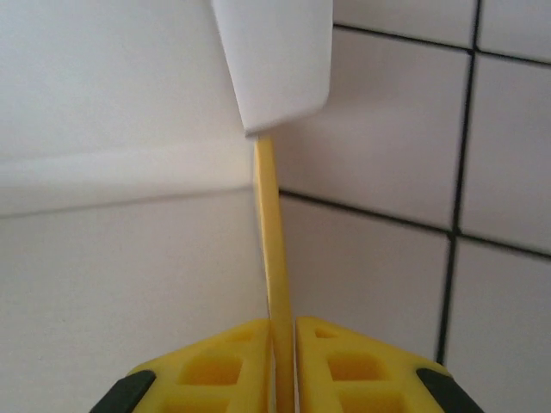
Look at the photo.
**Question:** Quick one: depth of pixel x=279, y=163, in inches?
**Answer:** Around 6.2 in.

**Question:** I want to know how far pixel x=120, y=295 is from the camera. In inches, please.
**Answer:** Close to 5.5 in.

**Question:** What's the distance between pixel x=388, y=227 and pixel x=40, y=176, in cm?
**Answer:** Around 14.0 cm.

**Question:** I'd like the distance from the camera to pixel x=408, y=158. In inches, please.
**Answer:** About 6.1 in.

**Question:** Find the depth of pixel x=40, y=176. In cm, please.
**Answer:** The depth is 12.8 cm.

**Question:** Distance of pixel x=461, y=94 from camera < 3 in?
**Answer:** no

